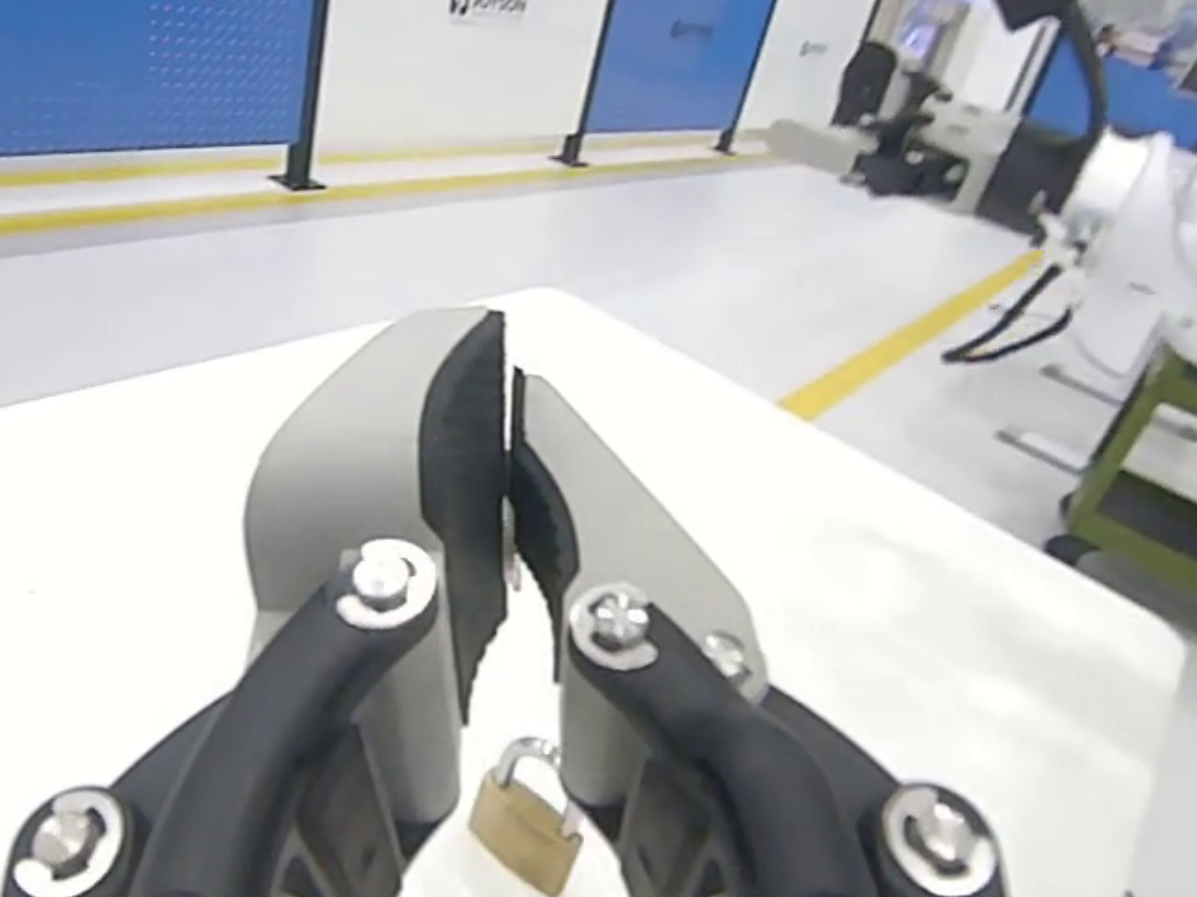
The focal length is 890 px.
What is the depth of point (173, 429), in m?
0.539
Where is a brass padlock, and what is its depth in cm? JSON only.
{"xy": [519, 829], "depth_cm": 34.1}
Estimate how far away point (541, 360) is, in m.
0.739
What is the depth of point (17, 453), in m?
0.488
